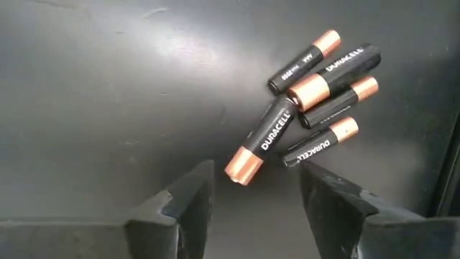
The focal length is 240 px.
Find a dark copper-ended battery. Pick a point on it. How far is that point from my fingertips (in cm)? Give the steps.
Where the fingertips would meet: at (253, 170), depth: about 10.9 cm
Dark copper-ended battery: at (241, 168), depth: about 12.5 cm
Ahead = object depth - fingertip depth = 12.5 - 10.9 = 1.6 cm
Right of the fingertips: about -0.5 cm
Down from the fingertips: about 0.2 cm
Total distance = sqrt(ahead^2 + right^2 + down^2) = sqrt(1.6^2 + (-0.5)^2 + 0.2^2) = 1.7 cm
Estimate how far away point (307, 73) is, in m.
0.132
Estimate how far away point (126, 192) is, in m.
0.133
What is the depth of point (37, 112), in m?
0.128
